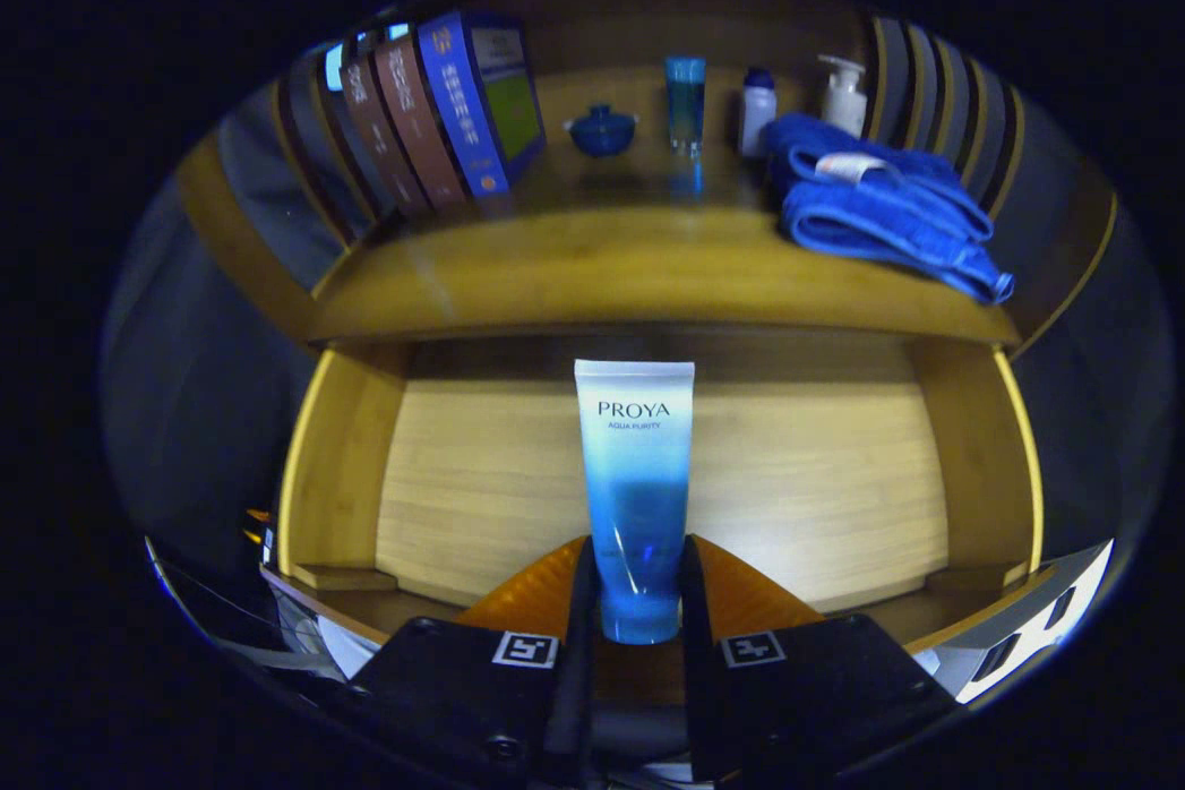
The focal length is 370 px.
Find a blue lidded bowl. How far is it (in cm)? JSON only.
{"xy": [602, 130], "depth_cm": 25.7}
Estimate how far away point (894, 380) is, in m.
0.29
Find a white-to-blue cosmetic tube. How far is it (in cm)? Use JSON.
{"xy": [635, 473], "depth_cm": 12.8}
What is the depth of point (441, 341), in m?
0.34
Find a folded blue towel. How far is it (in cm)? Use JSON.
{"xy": [883, 207], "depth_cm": 16.0}
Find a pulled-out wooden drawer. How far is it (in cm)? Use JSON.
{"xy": [475, 484], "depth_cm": 27.3}
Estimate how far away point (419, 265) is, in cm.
23.1
